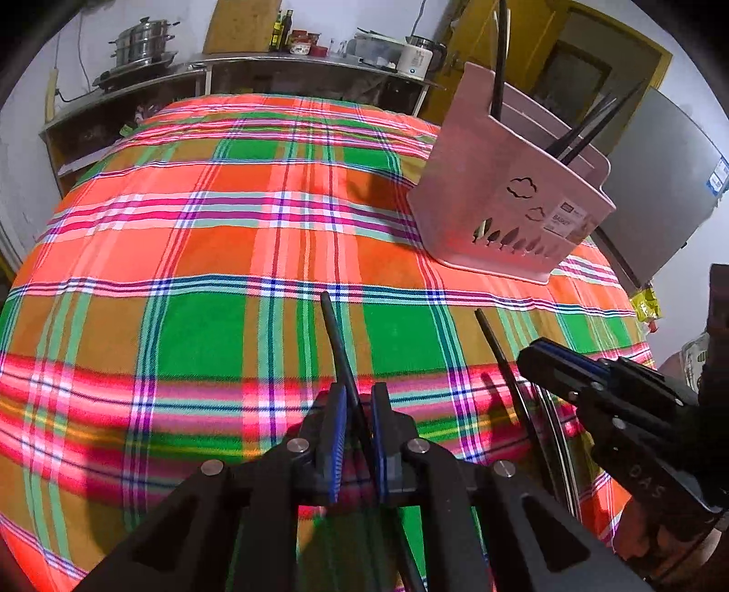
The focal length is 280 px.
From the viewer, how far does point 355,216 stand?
0.641 ft

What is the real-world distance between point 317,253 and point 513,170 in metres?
0.132

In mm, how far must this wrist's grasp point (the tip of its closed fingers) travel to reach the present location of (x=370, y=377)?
10

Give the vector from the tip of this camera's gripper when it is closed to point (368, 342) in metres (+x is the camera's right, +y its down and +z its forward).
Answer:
(0.004, -0.022, 0.016)

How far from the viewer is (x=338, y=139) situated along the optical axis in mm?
255

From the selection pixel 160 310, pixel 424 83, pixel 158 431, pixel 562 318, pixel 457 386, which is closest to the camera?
pixel 158 431

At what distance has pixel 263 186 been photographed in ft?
0.609

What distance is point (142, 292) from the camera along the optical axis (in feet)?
0.391

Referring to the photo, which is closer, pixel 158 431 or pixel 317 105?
pixel 158 431

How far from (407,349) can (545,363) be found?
7.8 cm

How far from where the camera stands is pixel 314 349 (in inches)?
5.36

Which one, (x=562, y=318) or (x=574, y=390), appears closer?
(x=574, y=390)

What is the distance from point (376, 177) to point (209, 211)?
5.80 inches

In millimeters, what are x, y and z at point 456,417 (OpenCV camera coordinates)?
(51, 53, 138)

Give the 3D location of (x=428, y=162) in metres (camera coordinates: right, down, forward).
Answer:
(0.058, -0.133, 0.207)

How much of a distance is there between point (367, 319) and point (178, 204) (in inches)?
6.16

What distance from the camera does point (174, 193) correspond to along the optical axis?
161 millimetres

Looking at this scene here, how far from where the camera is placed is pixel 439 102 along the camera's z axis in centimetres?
118.9

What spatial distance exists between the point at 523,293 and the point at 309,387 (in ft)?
0.631

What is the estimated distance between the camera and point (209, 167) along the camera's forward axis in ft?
0.606

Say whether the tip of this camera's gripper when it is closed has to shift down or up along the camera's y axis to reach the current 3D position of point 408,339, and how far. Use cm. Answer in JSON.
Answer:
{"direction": "up", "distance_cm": 2.3}

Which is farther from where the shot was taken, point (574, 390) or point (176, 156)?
point (176, 156)

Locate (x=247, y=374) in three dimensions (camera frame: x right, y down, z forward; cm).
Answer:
(-5.3, 2.6, 12.0)

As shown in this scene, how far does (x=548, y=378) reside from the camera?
123mm

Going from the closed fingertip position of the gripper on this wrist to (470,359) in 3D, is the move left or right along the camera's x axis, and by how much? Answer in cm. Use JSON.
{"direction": "right", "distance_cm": 6.6}

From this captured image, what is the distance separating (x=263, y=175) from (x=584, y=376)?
253 mm

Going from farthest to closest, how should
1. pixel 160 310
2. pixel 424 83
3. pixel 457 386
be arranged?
pixel 424 83 → pixel 457 386 → pixel 160 310
